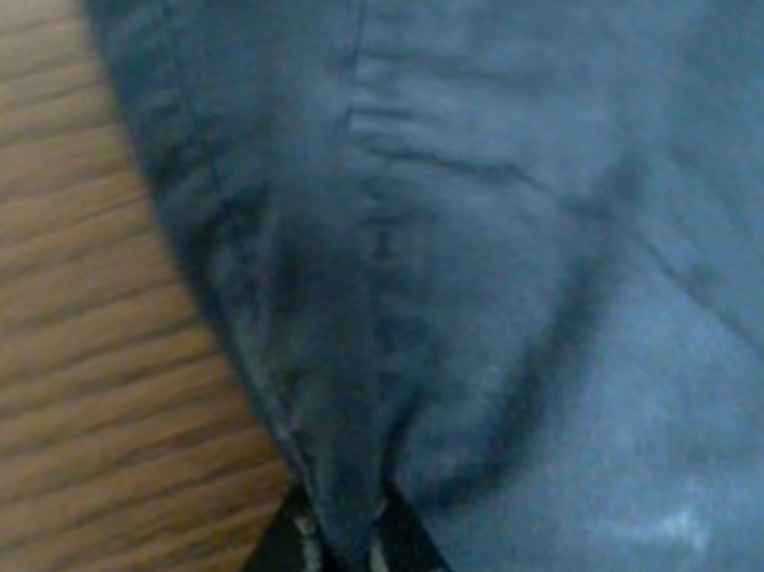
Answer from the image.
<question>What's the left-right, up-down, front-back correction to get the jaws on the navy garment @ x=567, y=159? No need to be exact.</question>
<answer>Right: 4 centimetres, up: 4 centimetres and forward: 4 centimetres</answer>
